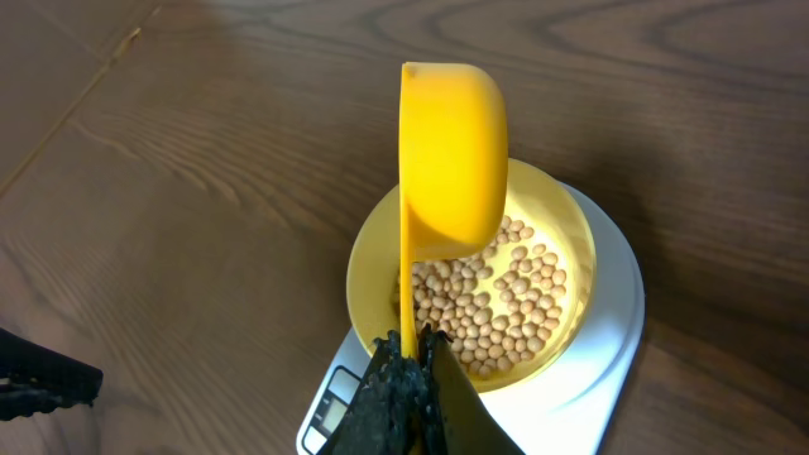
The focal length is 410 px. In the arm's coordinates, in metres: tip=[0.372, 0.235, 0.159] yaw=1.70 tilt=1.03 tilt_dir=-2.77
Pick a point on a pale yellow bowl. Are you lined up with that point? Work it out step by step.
Pale yellow bowl: pixel (540, 204)
Spot straight below the gripper: (503, 432)
Offset right in the image ≈ 0.038 m
Offset up in the image ≈ 0.095 m
Image right, in the arm's axes = (cos(yaw), sin(yaw)) = (cos(1.70), sin(1.70)) = (-0.129, 0.992)
Image up, in the arm's axes = (-sin(yaw), cos(yaw)) = (-0.992, -0.129)
Move = offset right × image right + offset up × image up = 0.038 × (-0.129, 0.992) + 0.095 × (-0.992, -0.129) = (-0.099, 0.025) m
Goal = tip + move = (0.372, 0.235) + (-0.099, 0.025) = (0.273, 0.260) m
Length of the move = √((-0.099)² + 0.025²) = 0.102 m
Lined up (within 0.02 m)? 0.102 ≥ 0.02, so no
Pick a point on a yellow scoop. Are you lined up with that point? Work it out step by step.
Yellow scoop: pixel (453, 140)
Spot straight below the gripper: (503, 432)
Offset right in the image ≈ 0.020 m (as if seen from straight overhead; perspective puts the point's pixel left of the landing spot)
Offset up in the image ≈ 0.051 m
Image right, in the arm's axes = (cos(yaw), sin(yaw)) = (cos(1.70), sin(1.70)) = (-0.129, 0.992)
Image up, in the arm's axes = (-sin(yaw), cos(yaw)) = (-0.992, -0.129)
Move = offset right × image right + offset up × image up = 0.020 × (-0.129, 0.992) + 0.051 × (-0.992, -0.129) = (-0.053, 0.013) m
Goal = tip + move = (0.372, 0.235) + (-0.053, 0.013) = (0.319, 0.248) m
Length of the move = √((-0.053)² + 0.013²) = 0.055 m
Lined up (within 0.02 m)? 0.055 ≥ 0.02, so no
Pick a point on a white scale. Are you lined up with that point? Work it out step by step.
White scale: pixel (565, 398)
Spot straight below the gripper: (503, 432)
Offset right in the image ≈ 0.032 m
Offset up in the image ≈ 0.013 m
Image right, in the arm's axes = (cos(yaw), sin(yaw)) = (cos(1.70), sin(1.70)) = (-0.129, 0.992)
Image up, in the arm's axes = (-sin(yaw), cos(yaw)) = (-0.992, -0.129)
Move = offset right × image right + offset up × image up = 0.032 × (-0.129, 0.992) + 0.013 × (-0.992, -0.129) = (-0.017, 0.030) m
Goal = tip + move = (0.372, 0.235) + (-0.017, 0.030) = (0.355, 0.265) m
Length of the move = √((-0.017)² + 0.030²) = 0.034 m
Lined up (within 0.02 m)? 0.034 ≥ 0.02, so no
